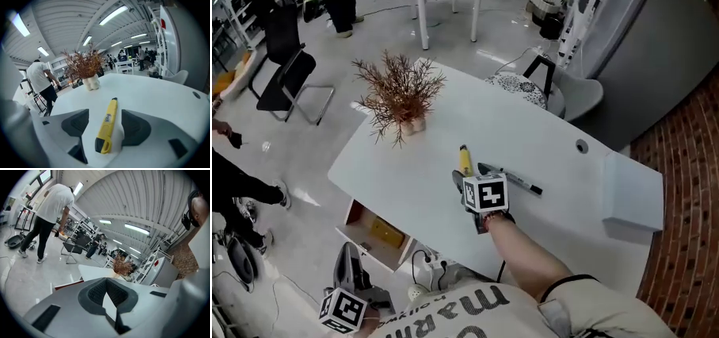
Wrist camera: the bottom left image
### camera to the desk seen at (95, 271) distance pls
The desk seen at (95, 271) sits about 41 cm away.

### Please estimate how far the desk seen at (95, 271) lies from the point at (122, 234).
roughly 431 cm

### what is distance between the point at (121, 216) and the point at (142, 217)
It's about 100 cm.

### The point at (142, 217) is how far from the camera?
I'd estimate 151 cm.

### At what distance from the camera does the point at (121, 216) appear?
Depth: 214 cm.

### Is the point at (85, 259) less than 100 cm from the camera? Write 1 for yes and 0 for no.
0

